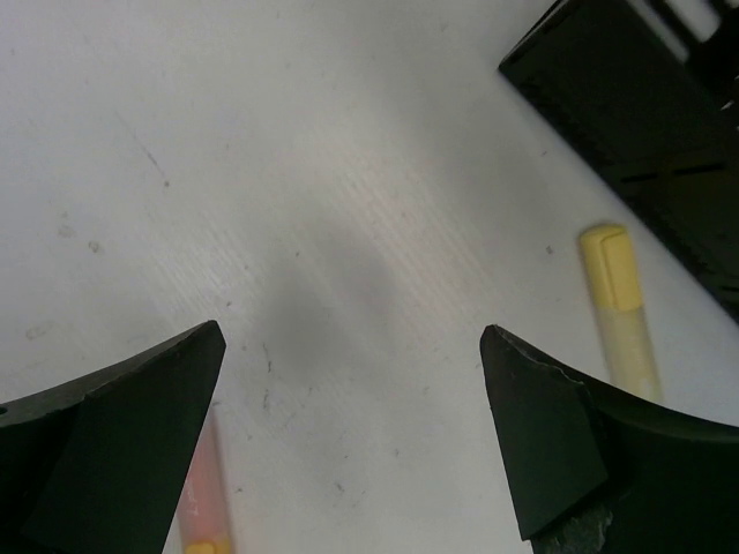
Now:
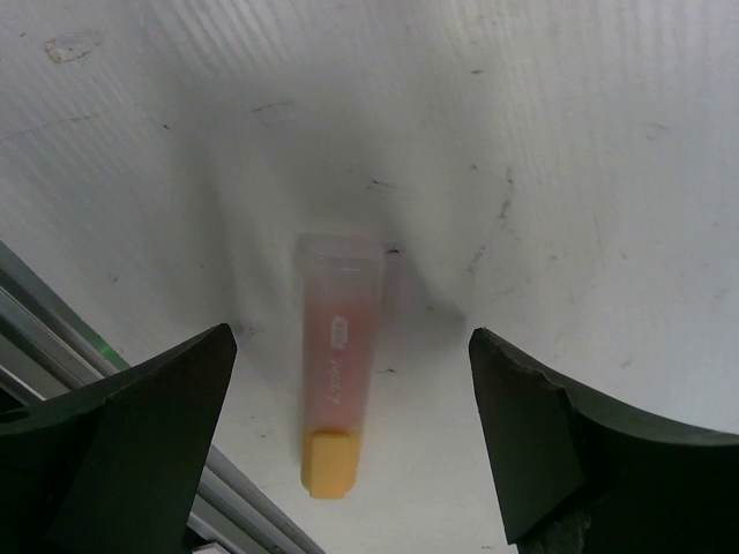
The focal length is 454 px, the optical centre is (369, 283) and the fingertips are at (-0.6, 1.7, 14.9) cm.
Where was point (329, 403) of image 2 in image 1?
[192, 516]
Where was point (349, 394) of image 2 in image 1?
[207, 508]
